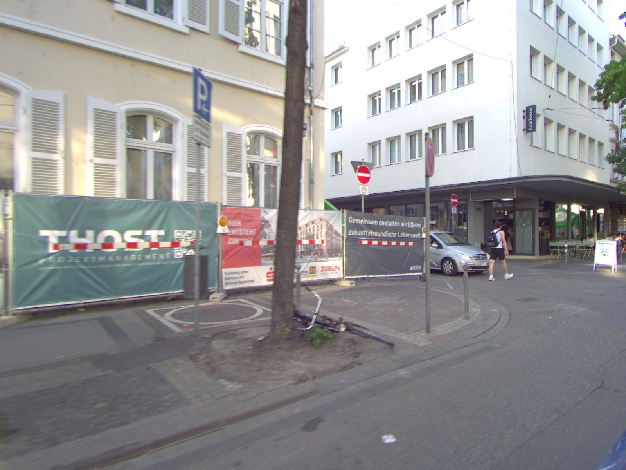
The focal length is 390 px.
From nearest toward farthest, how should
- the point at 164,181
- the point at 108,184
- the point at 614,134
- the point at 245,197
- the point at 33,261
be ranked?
the point at 33,261 < the point at 108,184 < the point at 164,181 < the point at 245,197 < the point at 614,134

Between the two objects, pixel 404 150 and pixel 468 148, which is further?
pixel 404 150

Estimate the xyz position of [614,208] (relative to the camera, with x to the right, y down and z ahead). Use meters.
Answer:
(21.96, -1.88, 27.20)

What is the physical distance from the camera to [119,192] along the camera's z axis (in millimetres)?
7831

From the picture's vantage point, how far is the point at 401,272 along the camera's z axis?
11.8 metres

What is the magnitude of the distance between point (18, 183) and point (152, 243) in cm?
241

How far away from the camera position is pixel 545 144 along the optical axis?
19201 millimetres

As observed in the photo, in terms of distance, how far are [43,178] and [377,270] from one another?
317 inches

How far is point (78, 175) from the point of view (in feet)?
24.5

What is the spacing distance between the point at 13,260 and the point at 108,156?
7.94 feet

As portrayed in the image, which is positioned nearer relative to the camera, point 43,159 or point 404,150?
point 43,159

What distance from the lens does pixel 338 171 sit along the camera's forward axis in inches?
1127

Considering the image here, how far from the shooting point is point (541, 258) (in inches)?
724

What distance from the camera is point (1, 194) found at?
6.96 m

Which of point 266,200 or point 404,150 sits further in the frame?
point 404,150

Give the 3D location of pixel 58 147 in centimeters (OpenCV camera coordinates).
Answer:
(-459, -152, 722)

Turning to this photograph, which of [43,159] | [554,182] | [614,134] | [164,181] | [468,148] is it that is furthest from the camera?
[614,134]

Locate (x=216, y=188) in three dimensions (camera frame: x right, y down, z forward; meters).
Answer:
(-2.22, -1.04, 9.07)

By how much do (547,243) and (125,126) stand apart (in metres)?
21.1

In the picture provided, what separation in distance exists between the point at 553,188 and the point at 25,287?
2199 cm

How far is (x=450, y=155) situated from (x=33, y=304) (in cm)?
1916

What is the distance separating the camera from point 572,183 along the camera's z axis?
17599mm

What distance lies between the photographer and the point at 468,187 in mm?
19408
